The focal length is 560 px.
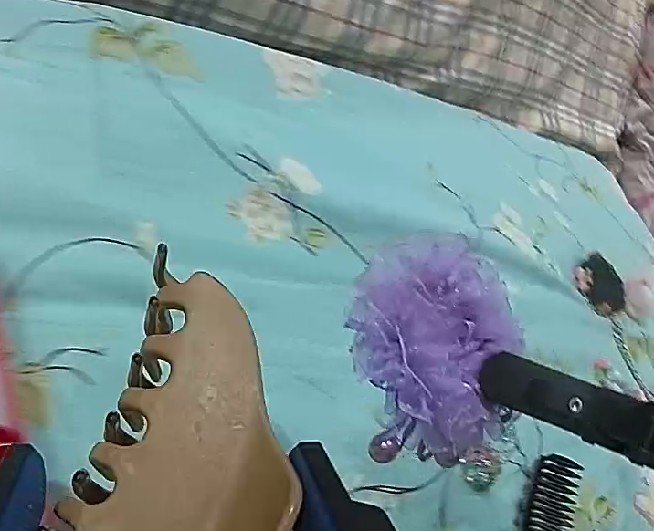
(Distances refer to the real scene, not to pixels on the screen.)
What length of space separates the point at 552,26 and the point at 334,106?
41.3 centimetres

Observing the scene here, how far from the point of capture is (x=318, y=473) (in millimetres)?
106

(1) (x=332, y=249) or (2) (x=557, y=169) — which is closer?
(1) (x=332, y=249)

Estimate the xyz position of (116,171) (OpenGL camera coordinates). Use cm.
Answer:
(-11.5, 5.4, -29.5)

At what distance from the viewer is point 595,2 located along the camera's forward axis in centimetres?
68.1

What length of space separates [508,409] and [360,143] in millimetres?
281

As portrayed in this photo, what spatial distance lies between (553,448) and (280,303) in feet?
0.720

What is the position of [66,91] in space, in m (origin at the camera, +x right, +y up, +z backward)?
(-0.146, 0.105, -0.293)

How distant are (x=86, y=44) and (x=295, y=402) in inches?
9.91

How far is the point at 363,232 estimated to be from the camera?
1.281 feet

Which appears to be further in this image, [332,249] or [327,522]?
[332,249]

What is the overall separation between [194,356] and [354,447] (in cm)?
19.3

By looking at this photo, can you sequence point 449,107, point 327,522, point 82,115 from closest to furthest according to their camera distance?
point 327,522 < point 82,115 < point 449,107

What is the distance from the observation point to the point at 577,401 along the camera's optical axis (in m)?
0.182

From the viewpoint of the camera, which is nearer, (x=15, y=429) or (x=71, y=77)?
(x=15, y=429)

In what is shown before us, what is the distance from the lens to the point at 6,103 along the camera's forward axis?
267 mm

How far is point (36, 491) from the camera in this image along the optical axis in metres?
0.096

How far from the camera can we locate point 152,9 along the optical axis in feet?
1.228

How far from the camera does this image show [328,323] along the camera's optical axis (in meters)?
0.342

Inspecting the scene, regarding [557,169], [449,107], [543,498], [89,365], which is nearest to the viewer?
[89,365]

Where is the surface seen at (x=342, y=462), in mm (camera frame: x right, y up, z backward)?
(11, -103, -287)

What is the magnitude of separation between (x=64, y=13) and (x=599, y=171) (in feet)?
2.366

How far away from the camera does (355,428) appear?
30.7 cm
